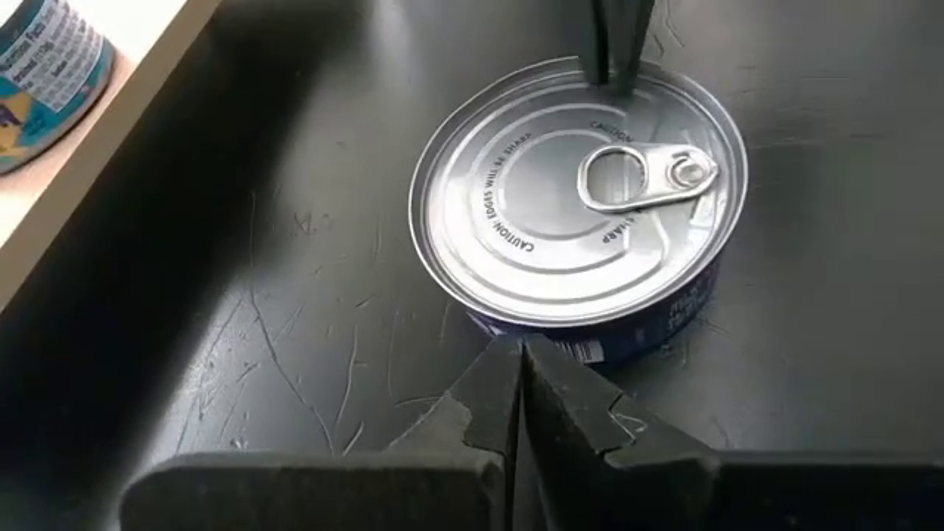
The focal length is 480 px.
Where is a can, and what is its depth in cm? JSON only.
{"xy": [581, 270], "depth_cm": 10.9}
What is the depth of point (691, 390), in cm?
12.5
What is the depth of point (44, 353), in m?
0.199
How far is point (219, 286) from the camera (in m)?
0.189
